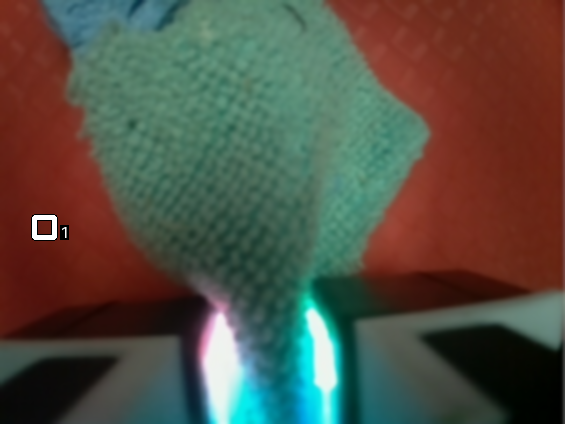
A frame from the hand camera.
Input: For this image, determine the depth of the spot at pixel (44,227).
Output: Looks like 7.0 cm.
